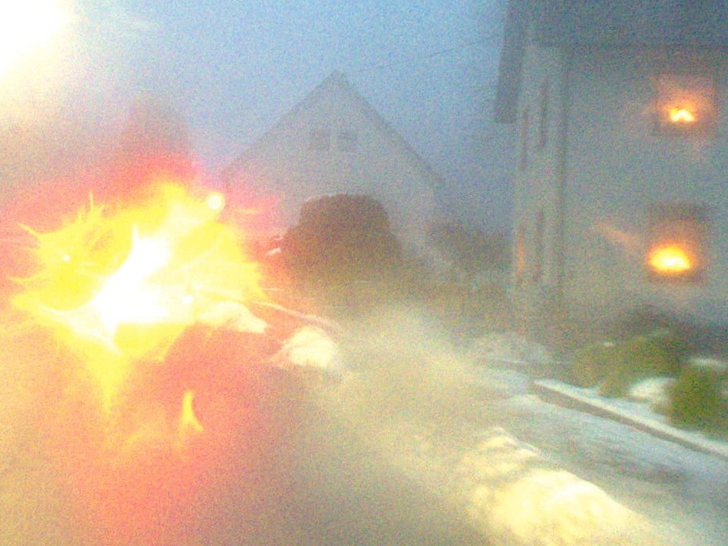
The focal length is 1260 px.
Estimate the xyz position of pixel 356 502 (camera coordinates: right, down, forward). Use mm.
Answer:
(-52, 1338, 7757)

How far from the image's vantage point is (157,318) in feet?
64.7

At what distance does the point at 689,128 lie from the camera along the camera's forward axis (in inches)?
996

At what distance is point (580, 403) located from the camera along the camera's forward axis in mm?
12900

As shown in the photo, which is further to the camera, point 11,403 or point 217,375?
point 217,375

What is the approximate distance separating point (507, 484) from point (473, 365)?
33.0 ft

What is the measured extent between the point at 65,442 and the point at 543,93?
66.3 ft

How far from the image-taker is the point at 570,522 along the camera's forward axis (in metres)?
6.48

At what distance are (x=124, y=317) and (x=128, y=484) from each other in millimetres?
11925

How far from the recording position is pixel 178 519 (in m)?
7.34

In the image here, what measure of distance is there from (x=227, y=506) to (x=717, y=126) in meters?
19.3

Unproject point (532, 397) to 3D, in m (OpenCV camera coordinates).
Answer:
(1.78, 1.26, 13.67)

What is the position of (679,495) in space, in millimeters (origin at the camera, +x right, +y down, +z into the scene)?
(1970, 1334, 8209)

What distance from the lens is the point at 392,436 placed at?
1043cm

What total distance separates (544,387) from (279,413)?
3.16 m

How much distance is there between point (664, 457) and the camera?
974 cm

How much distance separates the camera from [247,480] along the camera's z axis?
8571mm

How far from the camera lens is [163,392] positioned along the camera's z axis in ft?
44.4

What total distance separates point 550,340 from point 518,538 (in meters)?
11.6

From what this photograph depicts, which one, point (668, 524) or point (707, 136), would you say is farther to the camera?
point (707, 136)

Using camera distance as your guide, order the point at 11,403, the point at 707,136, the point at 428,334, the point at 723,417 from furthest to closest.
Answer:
the point at 707,136 > the point at 428,334 > the point at 11,403 > the point at 723,417

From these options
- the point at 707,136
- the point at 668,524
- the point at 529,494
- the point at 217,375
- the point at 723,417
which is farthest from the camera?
the point at 707,136

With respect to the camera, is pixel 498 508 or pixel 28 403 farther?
pixel 28 403
